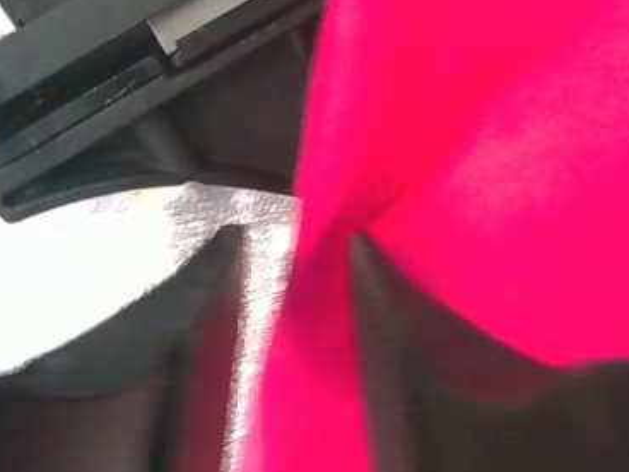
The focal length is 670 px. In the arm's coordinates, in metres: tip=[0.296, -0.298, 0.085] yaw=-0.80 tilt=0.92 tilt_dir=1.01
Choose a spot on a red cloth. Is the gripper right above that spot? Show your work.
Red cloth: at (583, 100)
Spot straight below the gripper: (309, 236)
Error right in the picture: about 0.067 m
Error up in the picture: about 0.036 m
Picture right, in the arm's axes = (cos(yaw), sin(yaw)) = (cos(-0.80), sin(-0.80)) = (0.697, -0.717)
Picture up, in the arm's axes = (-sin(yaw), cos(yaw)) = (0.717, 0.697)
Move = error right * picture right + error up * picture up = 0.067 * (0.697, -0.717) + 0.036 * (0.717, 0.697) = (0.073, -0.023) m
New position = tip + move = (0.296, -0.298) + (0.073, -0.023) = (0.369, -0.321) m
Distance to move = sqrt(0.073^2 + (-0.023)^2) = 0.077 m
Lined up (within 0.02 m)? 0.077 >= 0.02, so no
